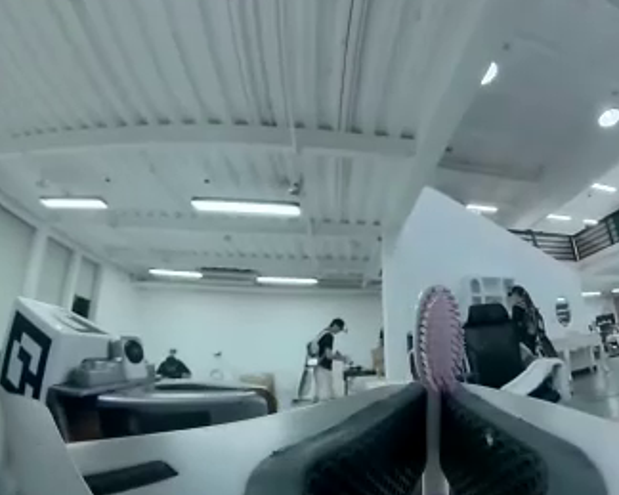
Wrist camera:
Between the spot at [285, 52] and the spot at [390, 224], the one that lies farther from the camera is the spot at [390, 224].
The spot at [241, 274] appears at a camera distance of 596 cm.
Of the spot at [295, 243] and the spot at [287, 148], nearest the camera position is the spot at [287, 148].
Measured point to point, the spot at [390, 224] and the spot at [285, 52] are 231 cm apart.
